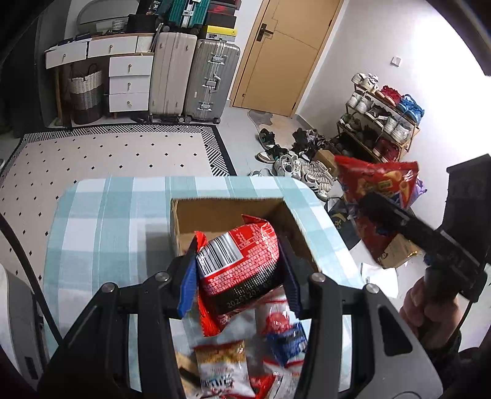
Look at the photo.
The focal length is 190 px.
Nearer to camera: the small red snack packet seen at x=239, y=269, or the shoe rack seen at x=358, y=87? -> The nearer one is the small red snack packet.
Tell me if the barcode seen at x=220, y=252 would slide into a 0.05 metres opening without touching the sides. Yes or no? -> Yes
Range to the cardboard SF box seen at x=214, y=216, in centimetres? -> Roughly 32.4 centimetres from the viewpoint.
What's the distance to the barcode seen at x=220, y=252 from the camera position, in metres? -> It's about 0.098 metres away.
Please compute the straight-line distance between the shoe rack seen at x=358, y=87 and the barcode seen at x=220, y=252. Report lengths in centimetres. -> About 188.3 centimetres.
